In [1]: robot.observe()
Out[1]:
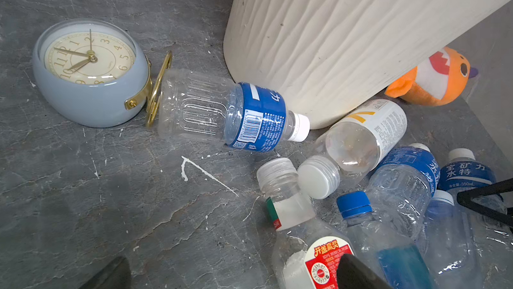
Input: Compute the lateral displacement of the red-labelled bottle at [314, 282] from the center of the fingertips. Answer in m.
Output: Centering the tool tip on the red-labelled bottle at [314, 282] calls for a sideways translation of 0.058 metres to the right.
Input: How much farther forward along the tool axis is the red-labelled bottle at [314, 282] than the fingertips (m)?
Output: Measured along the approach axis, the fingertips are short of the red-labelled bottle at [314, 282] by 0.036 metres.
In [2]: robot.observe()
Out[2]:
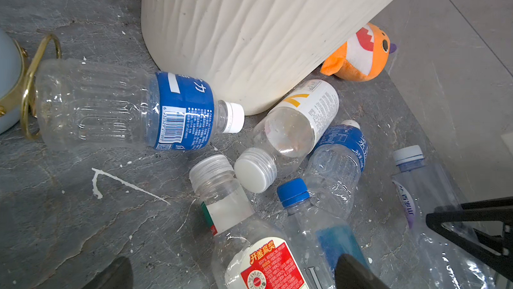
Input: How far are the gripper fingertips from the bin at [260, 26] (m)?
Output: The distance from the fingertips to the bin at [260, 26] is 0.159 metres.
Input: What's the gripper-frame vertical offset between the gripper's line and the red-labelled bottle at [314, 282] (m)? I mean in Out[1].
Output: From the hand camera's perspective, the red-labelled bottle at [314, 282] is offset from the gripper centerline by 0.062 metres down.
